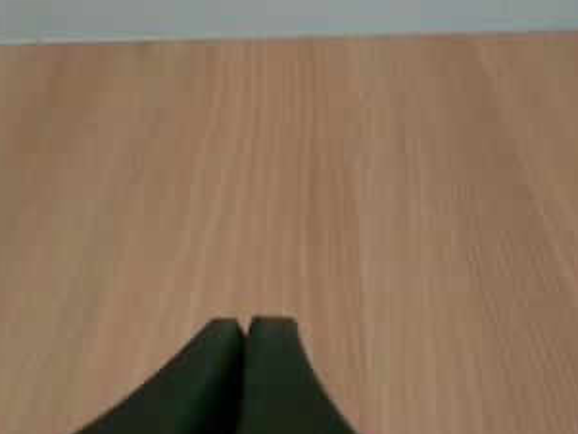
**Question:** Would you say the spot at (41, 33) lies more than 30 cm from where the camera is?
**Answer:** Yes

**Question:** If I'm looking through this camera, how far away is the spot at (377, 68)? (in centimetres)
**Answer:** 43.4 cm

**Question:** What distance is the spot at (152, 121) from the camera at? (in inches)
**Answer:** 15.8 in

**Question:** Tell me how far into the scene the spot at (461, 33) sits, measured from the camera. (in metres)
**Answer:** 0.464 m

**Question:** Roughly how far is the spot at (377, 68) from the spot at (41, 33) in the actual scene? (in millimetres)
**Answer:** 220 mm

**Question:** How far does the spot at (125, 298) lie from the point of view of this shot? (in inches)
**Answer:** 12.0 in

